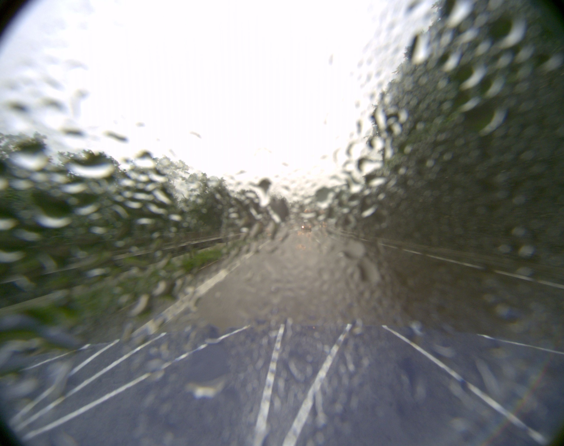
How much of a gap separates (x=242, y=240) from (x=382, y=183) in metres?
15.3

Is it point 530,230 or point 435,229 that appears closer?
point 530,230

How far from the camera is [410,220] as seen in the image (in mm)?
13201

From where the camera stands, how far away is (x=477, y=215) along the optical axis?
8338mm

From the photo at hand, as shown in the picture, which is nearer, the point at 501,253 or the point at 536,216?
the point at 536,216

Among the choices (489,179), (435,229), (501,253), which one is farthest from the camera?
(435,229)

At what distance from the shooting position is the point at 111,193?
23.0 metres

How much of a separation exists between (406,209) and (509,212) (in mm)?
7050

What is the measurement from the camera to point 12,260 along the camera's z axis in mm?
7941

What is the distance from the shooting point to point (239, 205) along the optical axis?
55432 millimetres

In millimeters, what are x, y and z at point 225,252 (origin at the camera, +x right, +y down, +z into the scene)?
(-2731, 1294, 9338)

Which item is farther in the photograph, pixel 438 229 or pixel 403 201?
pixel 403 201

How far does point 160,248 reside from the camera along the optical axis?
1549cm

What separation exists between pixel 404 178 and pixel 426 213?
15.9 ft

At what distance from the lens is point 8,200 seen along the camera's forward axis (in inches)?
385

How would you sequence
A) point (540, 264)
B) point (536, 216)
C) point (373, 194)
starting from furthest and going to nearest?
point (373, 194), point (536, 216), point (540, 264)

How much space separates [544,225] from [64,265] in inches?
721

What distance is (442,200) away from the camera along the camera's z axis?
10.6 meters

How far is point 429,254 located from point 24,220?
778 inches

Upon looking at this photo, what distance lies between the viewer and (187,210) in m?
32.5

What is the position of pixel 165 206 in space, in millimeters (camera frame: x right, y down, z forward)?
(-15105, -2433, 25452)

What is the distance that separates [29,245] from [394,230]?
21647mm

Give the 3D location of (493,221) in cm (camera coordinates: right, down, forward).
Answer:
(807, -13, 761)
